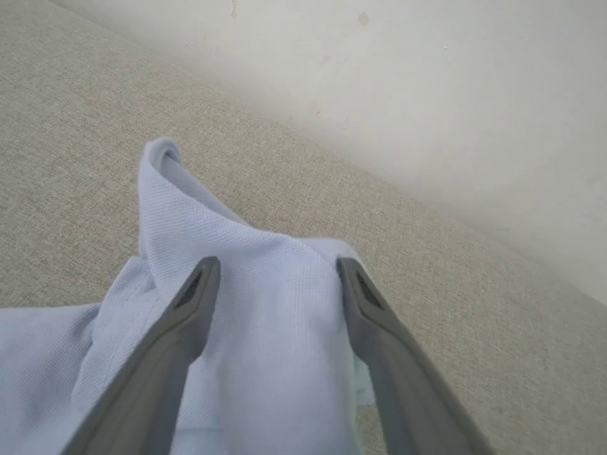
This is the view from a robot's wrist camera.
(1) i need the depth for the surface at (508, 395)
[A] 208 millimetres
[B] 104 millimetres
Solution: [A]
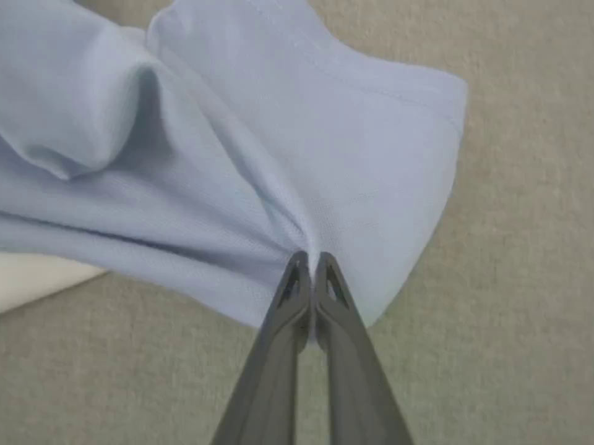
(2) i need the depth for the surface at (404, 330)
[A] 128 millimetres
[B] 201 millimetres
Solution: [A]
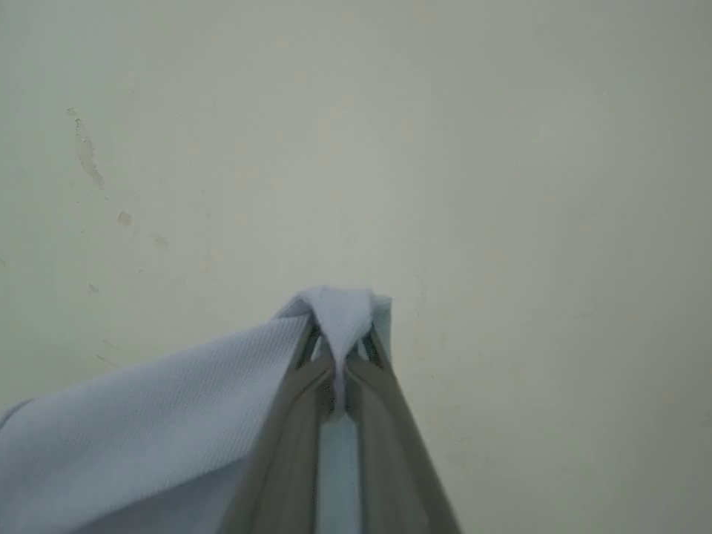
(3) i need the depth for the surface at (624, 386)
[A] 134 millimetres
[B] 417 millimetres
[C] 237 millimetres
[D] 735 millimetres
Solution: [B]
